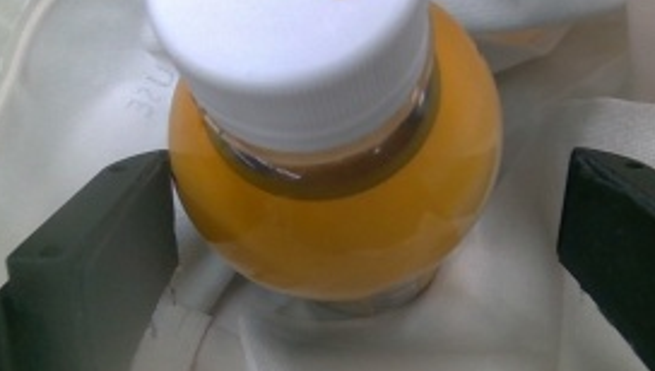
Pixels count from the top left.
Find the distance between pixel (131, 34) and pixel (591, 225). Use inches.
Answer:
The distance separating pixel (131, 34) and pixel (591, 225) is roughly 6.5 inches.
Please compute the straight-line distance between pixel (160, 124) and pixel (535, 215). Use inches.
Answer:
The distance separating pixel (160, 124) and pixel (535, 215) is roughly 5.3 inches.
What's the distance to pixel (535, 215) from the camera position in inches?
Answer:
The depth at pixel (535, 215) is 7.1 inches.
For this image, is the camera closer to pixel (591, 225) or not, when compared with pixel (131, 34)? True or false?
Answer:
true
